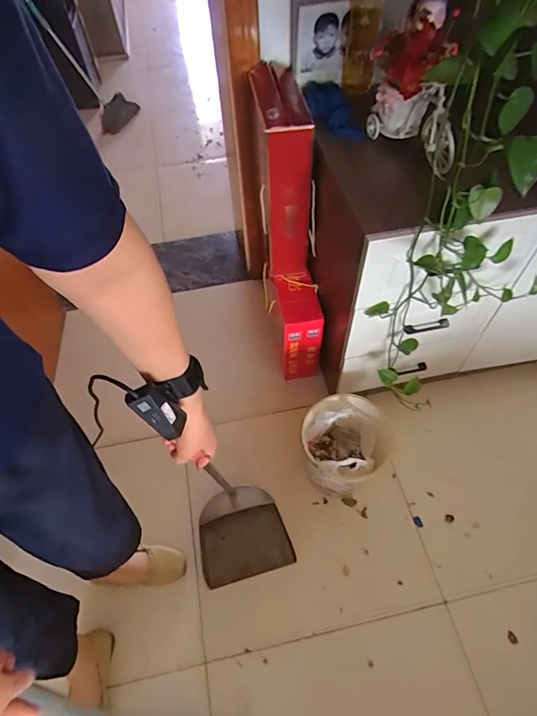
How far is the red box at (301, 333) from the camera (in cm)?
124.7
